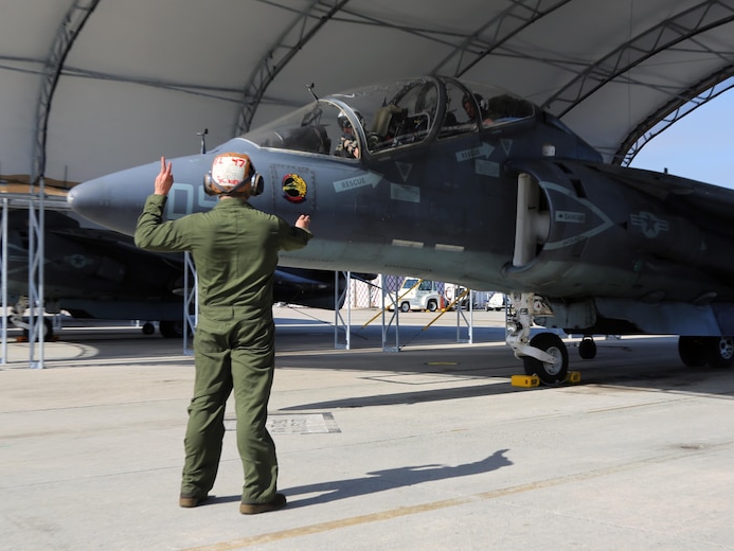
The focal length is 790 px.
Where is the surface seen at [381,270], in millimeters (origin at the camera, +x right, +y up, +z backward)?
(156, 50, -8264)

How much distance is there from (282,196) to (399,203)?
135 centimetres

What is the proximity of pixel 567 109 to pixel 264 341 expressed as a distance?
66.7ft

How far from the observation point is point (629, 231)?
9.29 metres

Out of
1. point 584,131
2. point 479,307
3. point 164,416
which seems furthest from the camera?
point 479,307

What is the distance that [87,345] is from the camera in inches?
692

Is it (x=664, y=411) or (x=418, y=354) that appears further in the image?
(x=418, y=354)

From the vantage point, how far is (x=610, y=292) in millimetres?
9506

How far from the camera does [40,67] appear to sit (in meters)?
16.8

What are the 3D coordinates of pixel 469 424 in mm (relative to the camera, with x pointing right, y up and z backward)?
(868, -1257, -6658)

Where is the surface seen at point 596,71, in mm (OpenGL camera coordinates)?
(6258, 5550, -21414)

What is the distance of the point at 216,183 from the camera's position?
4.10 meters

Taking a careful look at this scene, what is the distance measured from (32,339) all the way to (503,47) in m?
13.1

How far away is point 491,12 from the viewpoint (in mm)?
18125

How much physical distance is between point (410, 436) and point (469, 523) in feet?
7.77

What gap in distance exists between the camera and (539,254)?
8.58 meters

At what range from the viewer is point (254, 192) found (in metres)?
4.19

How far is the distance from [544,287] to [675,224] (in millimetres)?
2193

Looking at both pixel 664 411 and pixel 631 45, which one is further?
pixel 631 45

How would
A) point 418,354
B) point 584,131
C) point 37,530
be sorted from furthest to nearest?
point 584,131, point 418,354, point 37,530

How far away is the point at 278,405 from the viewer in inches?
313

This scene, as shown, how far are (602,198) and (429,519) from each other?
6110 millimetres

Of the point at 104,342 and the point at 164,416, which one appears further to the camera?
the point at 104,342
